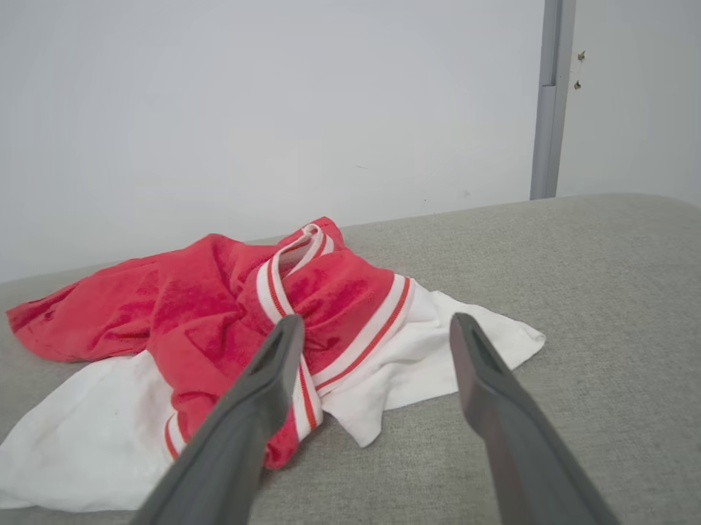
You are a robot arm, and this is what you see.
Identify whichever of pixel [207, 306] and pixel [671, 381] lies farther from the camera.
Pixel [207, 306]
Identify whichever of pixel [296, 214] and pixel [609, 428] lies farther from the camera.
Pixel [296, 214]
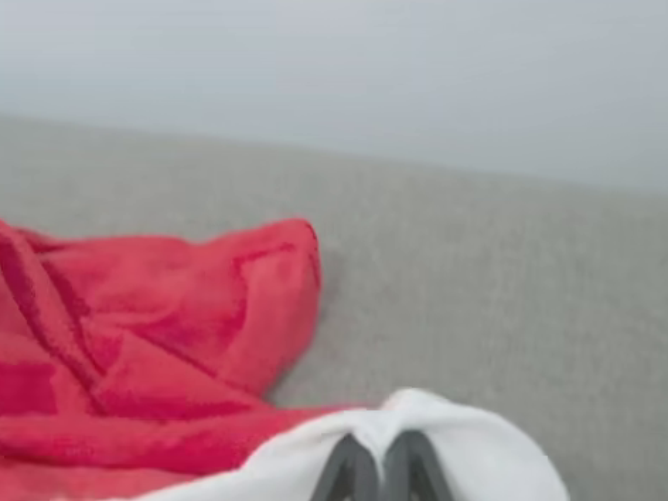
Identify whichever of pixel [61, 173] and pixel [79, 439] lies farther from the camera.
Pixel [61, 173]
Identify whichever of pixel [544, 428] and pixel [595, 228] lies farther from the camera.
Pixel [595, 228]
